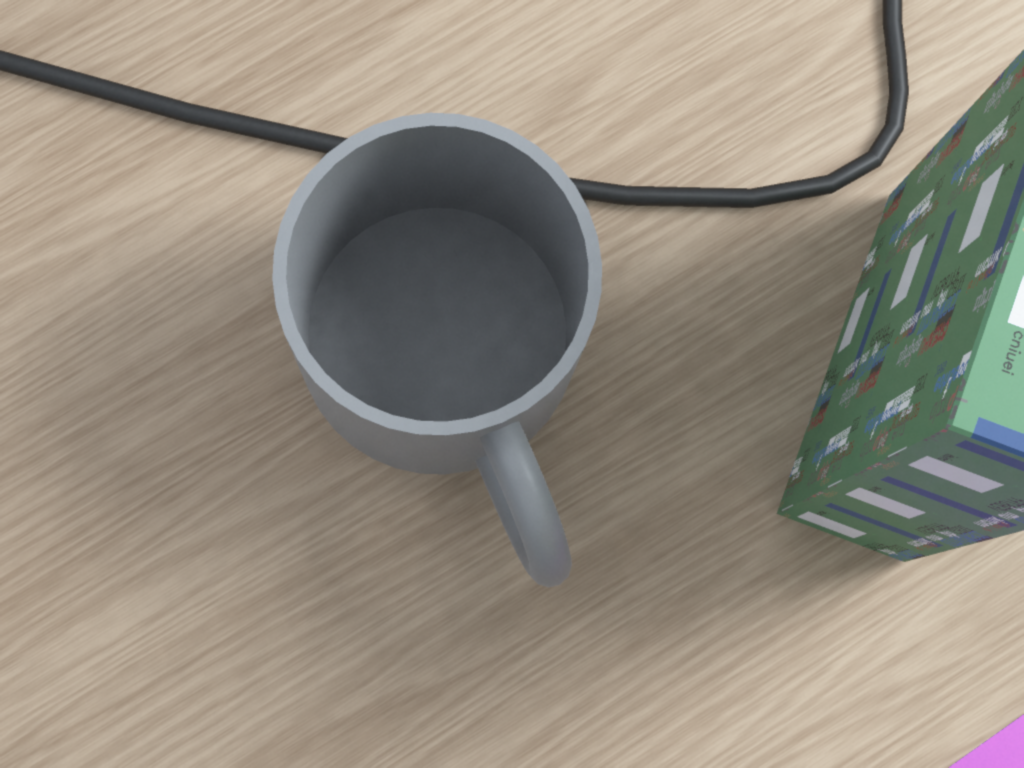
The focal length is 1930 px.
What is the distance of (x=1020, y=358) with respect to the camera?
0.34m

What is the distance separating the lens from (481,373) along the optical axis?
0.50 metres

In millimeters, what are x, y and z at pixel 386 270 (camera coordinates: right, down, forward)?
(-33, -30, 506)

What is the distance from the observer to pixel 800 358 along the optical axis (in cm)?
51.0

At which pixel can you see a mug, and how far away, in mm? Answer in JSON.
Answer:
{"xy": [444, 306], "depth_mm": 505}

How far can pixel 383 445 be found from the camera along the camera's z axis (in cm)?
46.1

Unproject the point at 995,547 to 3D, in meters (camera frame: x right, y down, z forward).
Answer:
(0.126, 0.043, 0.505)

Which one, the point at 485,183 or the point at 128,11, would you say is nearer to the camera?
the point at 485,183

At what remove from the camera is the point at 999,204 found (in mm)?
362

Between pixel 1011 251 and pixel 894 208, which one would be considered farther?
pixel 894 208

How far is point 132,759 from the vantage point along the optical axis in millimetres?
488

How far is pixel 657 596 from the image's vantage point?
1.638ft

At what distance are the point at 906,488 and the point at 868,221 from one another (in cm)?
13.2

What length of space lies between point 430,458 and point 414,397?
0.120ft

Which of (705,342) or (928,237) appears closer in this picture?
(928,237)

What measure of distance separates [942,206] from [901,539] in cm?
8.8

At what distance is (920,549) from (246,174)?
0.20m

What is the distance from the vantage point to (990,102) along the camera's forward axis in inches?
16.30
